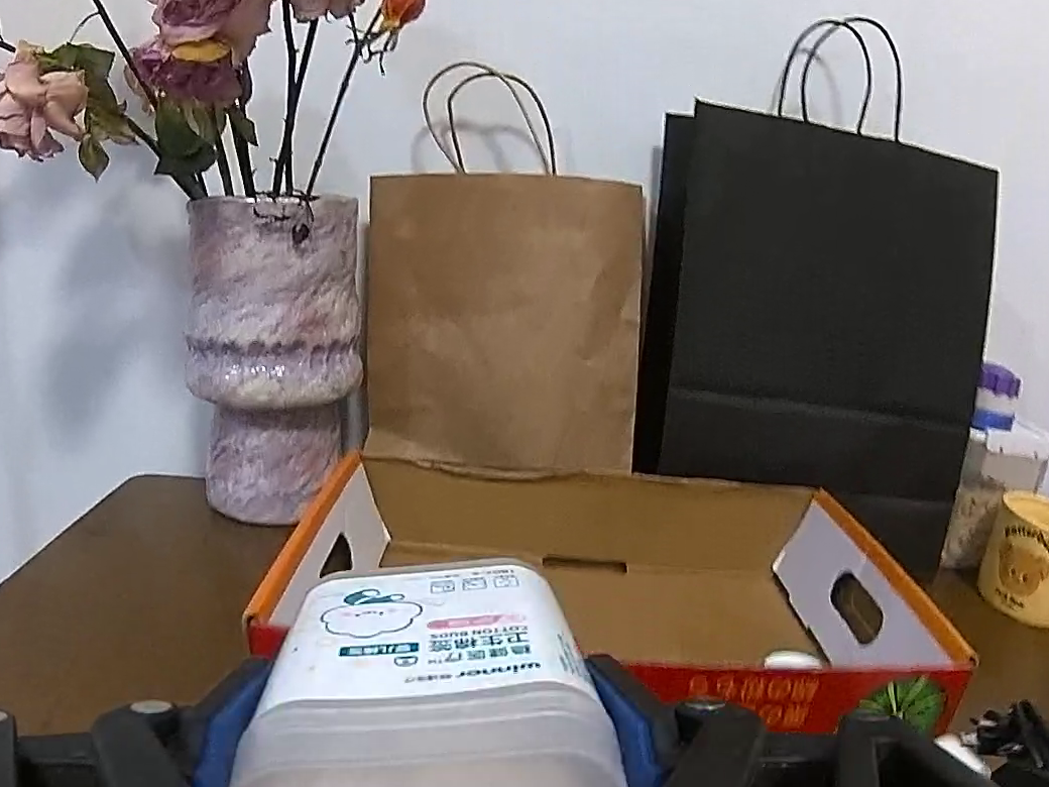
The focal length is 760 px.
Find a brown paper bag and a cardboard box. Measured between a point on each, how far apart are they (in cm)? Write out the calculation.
Brown paper bag: pixel (504, 287), depth ~ 52.8 cm
Cardboard box: pixel (678, 578), depth ~ 49.8 cm
Offset across the image ~ 23.8 cm
Depth offset = 52.8 - 49.8 = 3.0 cm
Straight-line distance = sqrt(offset across the image**2 + depth offset**2) = sqrt(23.8**2 + 3.0**2) = 24.0 cm
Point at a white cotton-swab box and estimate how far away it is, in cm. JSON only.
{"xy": [432, 728], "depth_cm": 9.9}
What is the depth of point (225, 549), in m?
0.514
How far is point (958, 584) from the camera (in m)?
0.496
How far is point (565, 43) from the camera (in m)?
0.513
